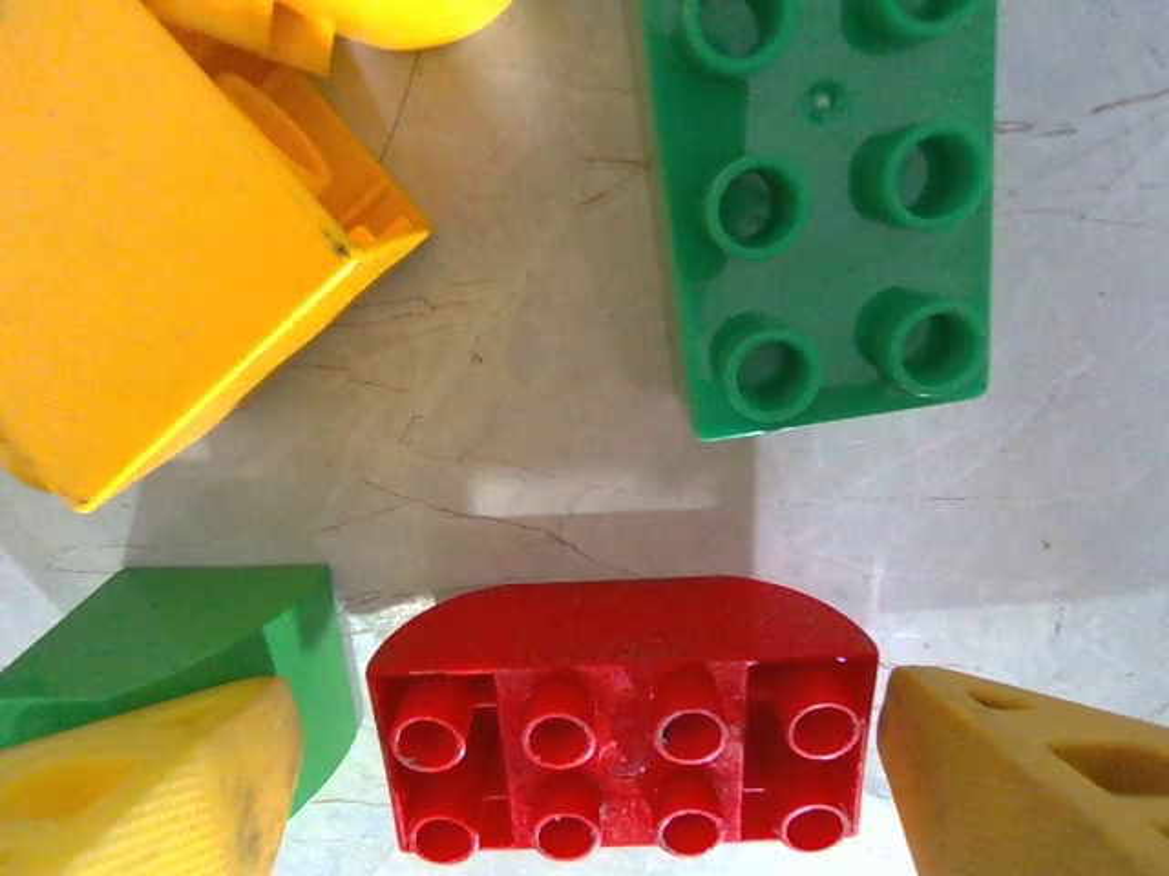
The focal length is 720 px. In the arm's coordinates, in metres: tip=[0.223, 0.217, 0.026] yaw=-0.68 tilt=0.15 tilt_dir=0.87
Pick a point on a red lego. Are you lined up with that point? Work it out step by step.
Red lego: pixel (684, 716)
Going straight down, the gripper lands at: (587, 710)
Error right in the image ~ 0.011 m
Error up in the image ~ 0.002 m
Image right, in the arm's axes = (cos(yaw), sin(yaw)) = (cos(-0.68), sin(-0.68)) = (0.778, -0.629)
Image up, in the arm's axes = (-sin(yaw), cos(yaw)) = (0.629, 0.778)
Move = error right * image right + error up * image up = 0.011 * (0.778, -0.629) + 0.002 * (0.629, 0.778) = (0.010, -0.005) m
Target = tip + move = (0.223, 0.217) + (0.010, -0.005) = (0.233, 0.212) m
Length of the move = sqrt(0.010**2 + (-0.005)**2) = 0.011 m
Lined up (within 0.02 m)? 0.011 < 0.02, so yes
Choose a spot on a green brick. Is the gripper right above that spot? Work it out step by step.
Green brick: pixel (822, 128)
Going straight down, the gripper lands at: (587, 710)
Error right in the image ~ 0.022 m
Error up in the image ~ 0.068 m
Image right, in the arm's axes = (cos(yaw), sin(yaw)) = (cos(-0.68), sin(-0.68)) = (0.778, -0.629)
Image up, in the arm's axes = (-sin(yaw), cos(yaw)) = (0.629, 0.778)
Move = error right * image right + error up * image up = 0.022 * (0.778, -0.629) + 0.068 * (0.629, 0.778) = (0.060, 0.039) m
Target = tip + move = (0.223, 0.217) + (0.060, 0.039) = (0.283, 0.256) m
Length of the move = sqrt(0.060**2 + 0.039**2) = 0.072 m
Lined up (within 0.02 m)? 0.072 >= 0.02, so no
